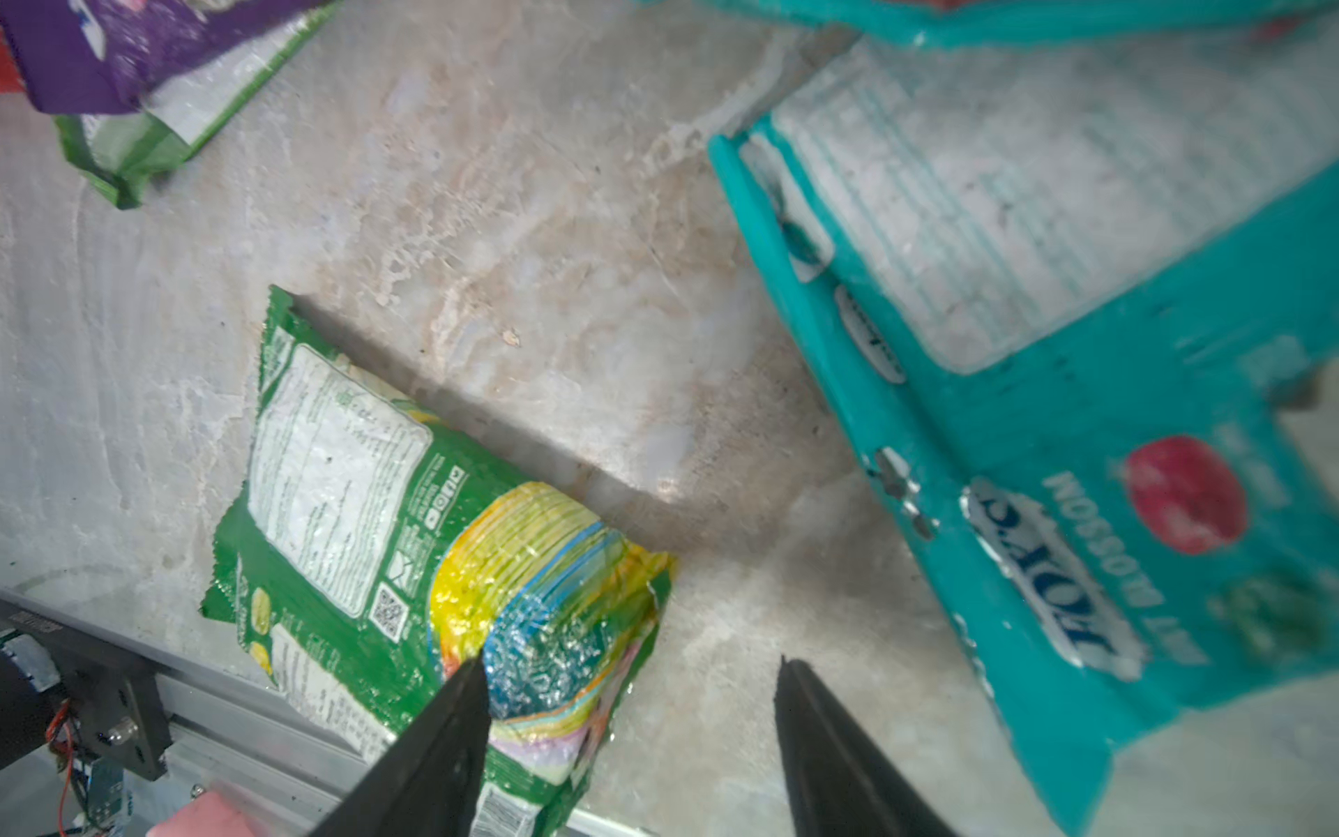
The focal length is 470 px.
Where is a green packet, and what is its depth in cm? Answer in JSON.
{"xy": [402, 559], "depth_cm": 12.8}
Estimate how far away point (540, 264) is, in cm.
12.3
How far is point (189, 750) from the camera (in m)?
0.253
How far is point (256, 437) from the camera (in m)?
0.147
